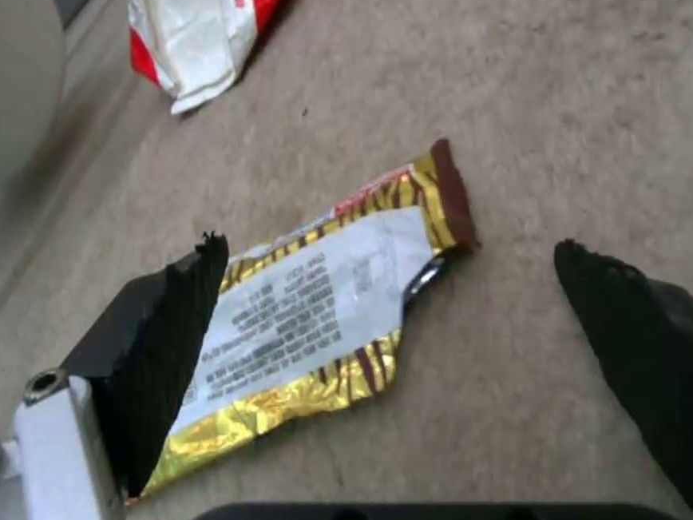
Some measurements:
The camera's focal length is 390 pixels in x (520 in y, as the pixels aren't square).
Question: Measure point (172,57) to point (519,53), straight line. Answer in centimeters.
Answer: approx. 26.0 centimeters

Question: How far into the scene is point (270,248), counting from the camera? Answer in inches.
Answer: approx. 6.8 inches

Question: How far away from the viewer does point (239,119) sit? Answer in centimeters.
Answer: approx. 26.5 centimeters

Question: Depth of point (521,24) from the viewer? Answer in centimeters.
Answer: approx. 17.0 centimeters

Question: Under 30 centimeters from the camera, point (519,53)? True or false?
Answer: true

